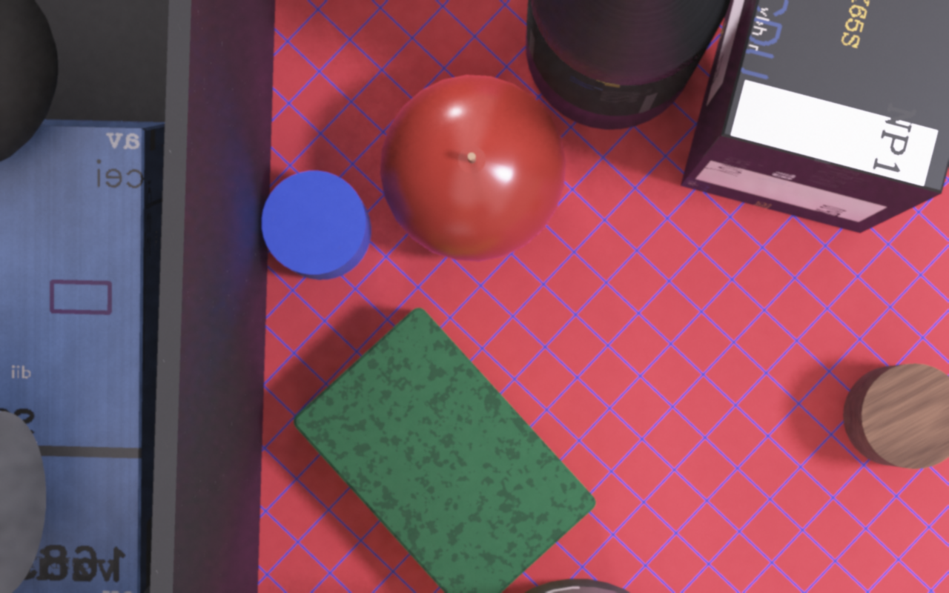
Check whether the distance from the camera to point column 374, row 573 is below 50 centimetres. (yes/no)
no
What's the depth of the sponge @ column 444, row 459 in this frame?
approximately 80.1 centimetres
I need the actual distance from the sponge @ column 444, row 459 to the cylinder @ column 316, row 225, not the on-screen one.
approximately 8.9 centimetres
